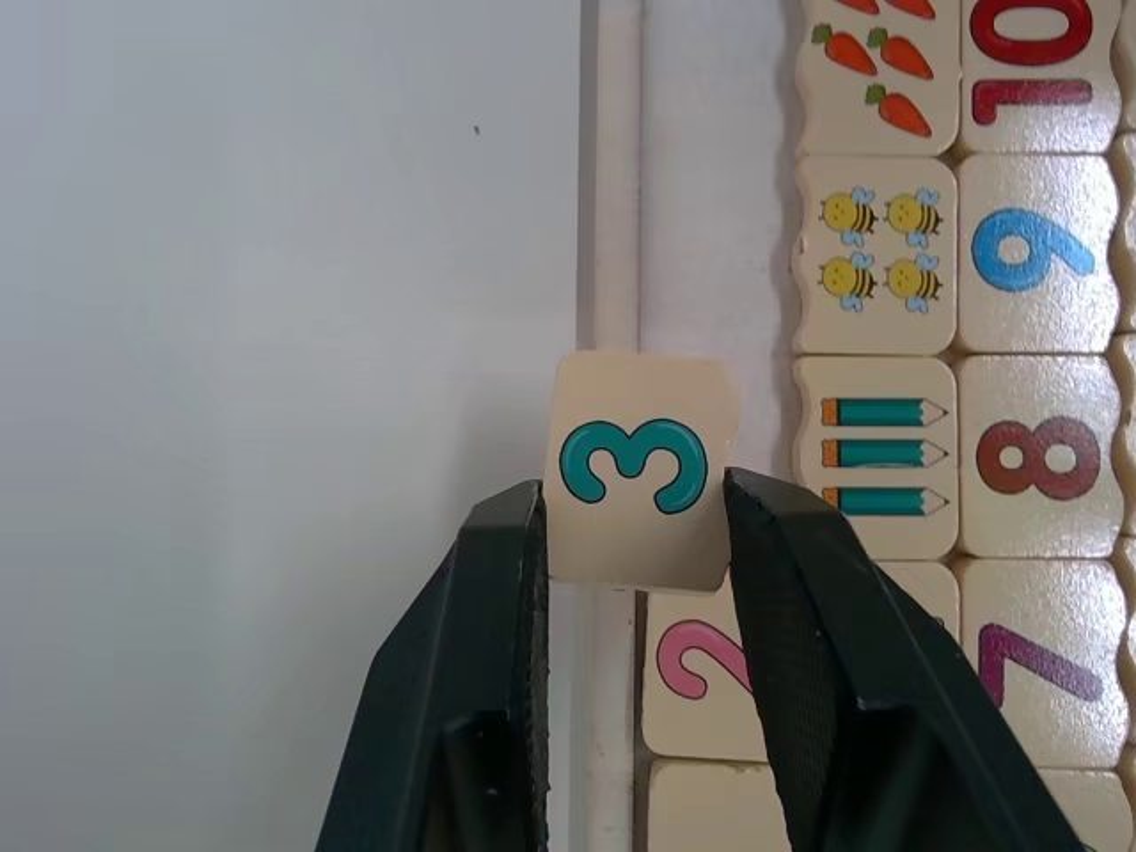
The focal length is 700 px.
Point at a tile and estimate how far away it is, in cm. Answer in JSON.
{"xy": [1039, 418], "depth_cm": 12.1}
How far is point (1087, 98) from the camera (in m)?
0.123
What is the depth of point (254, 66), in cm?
13.4
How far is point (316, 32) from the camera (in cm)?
13.4
